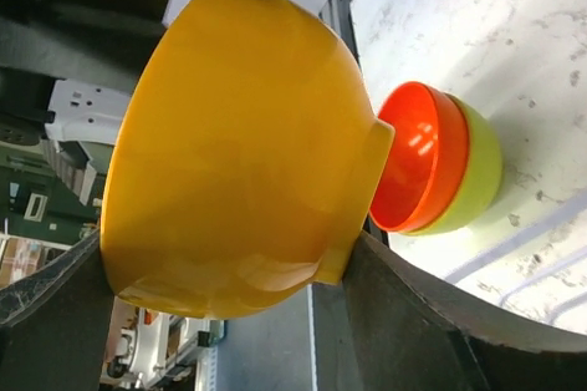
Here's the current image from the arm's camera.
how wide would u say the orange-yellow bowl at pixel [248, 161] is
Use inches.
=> 2.6 inches
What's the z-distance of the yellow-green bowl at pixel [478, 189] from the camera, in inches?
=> 13.0 inches
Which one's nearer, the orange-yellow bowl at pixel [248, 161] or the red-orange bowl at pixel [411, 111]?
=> The orange-yellow bowl
